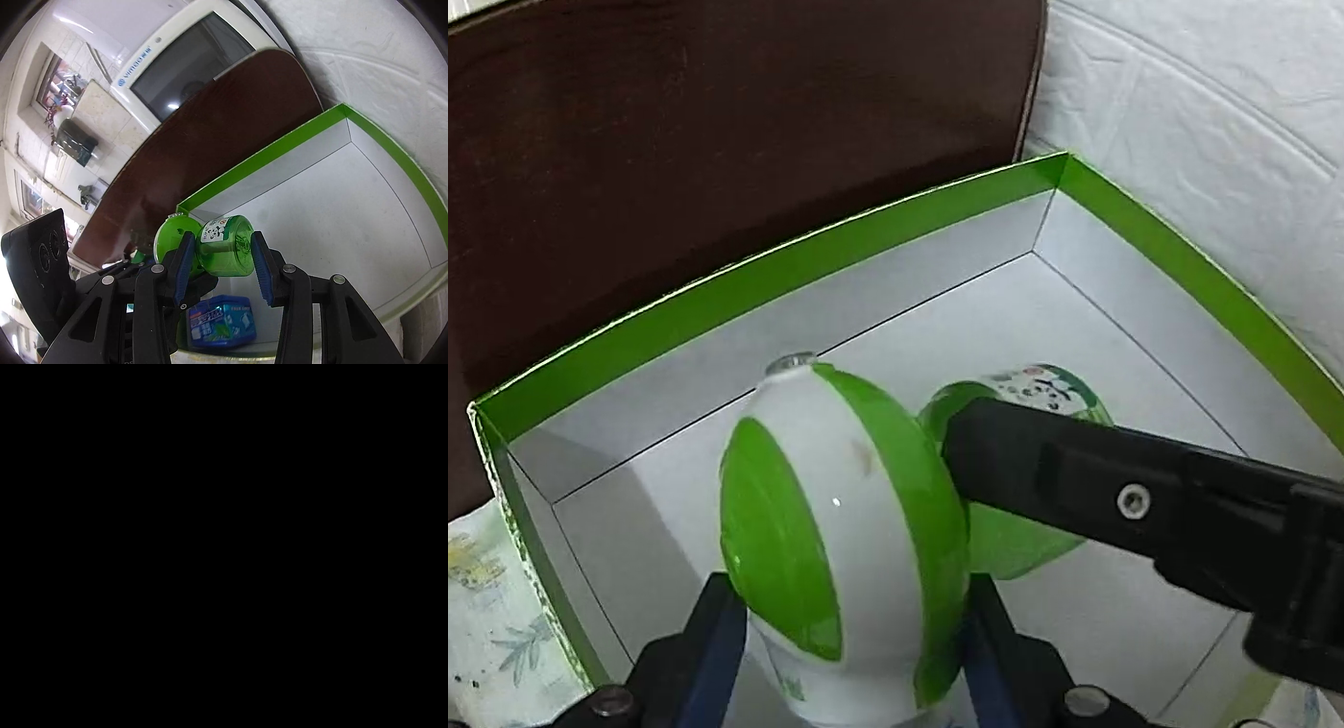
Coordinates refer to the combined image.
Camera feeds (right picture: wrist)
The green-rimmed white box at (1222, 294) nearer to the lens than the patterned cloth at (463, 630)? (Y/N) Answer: N
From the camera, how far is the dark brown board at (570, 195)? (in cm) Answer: Estimated at 13.3 cm.
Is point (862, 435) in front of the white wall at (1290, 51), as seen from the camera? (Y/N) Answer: Y
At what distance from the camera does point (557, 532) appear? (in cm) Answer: Somewhere near 17.5 cm.
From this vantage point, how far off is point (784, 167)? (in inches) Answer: Around 7.1 in.
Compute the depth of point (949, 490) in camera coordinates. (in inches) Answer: Looks like 3.8 in.
